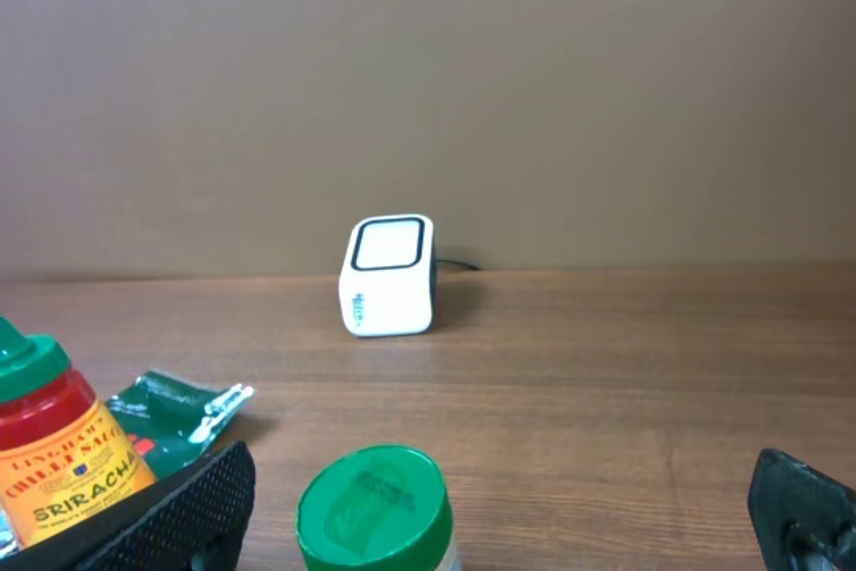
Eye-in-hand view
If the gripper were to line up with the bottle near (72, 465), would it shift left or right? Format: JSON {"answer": "left"}
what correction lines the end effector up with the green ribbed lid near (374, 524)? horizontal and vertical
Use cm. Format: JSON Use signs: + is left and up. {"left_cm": 5.3, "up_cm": -10.6}
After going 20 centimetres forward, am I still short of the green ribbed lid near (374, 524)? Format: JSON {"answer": false}
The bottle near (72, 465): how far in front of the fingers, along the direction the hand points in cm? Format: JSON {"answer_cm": 9.9}
